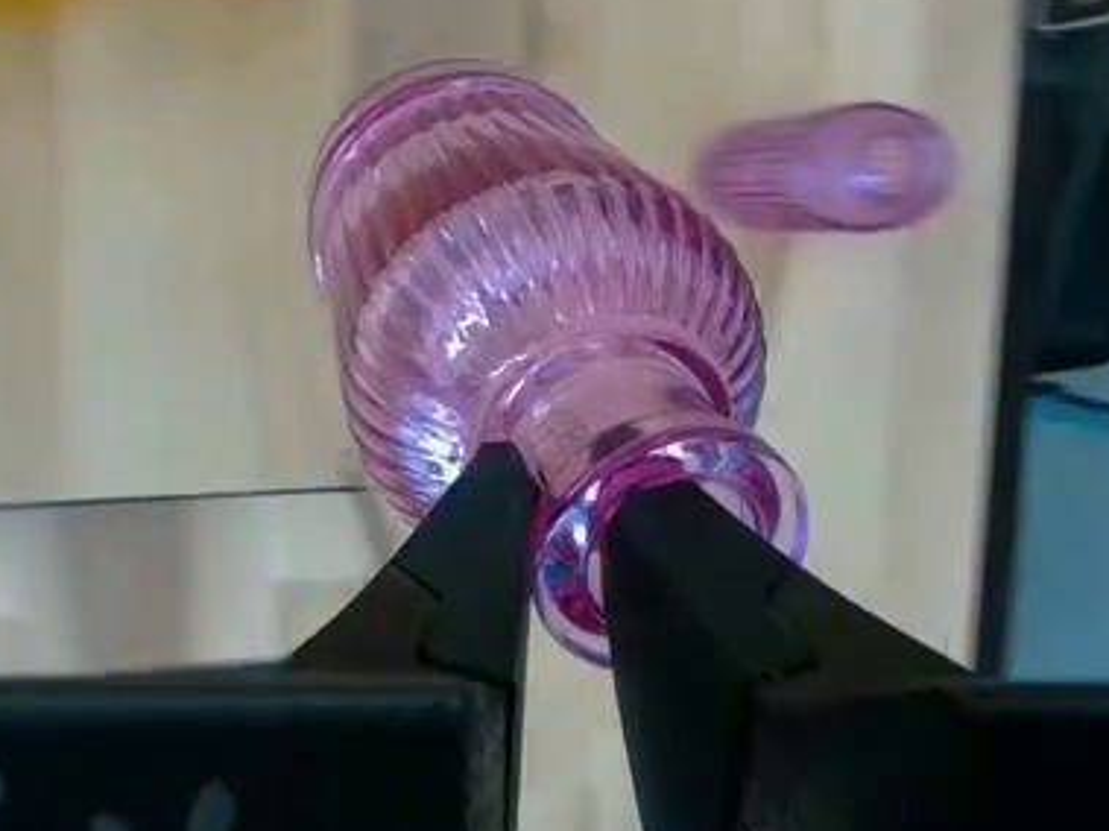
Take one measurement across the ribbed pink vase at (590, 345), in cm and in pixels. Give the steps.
Actual size ≈ 5.5 cm
Opposite edges: (345, 403), (756, 306)
Size in pixels = √((756 - 345)² + (403 - 306)²) = 422 px
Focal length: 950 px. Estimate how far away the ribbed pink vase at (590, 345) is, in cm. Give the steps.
Depth = focal length × actual size / size in pixels = 950 × 5.5 / 422 = 12.4 cm
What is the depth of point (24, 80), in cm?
27.8
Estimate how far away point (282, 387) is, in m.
0.305
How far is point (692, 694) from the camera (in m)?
0.074
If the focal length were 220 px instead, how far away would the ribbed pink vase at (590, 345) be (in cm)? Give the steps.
Depth = focal length × actual size / size in pixels = 220 × 5.5 / 422 = 2.9 cm
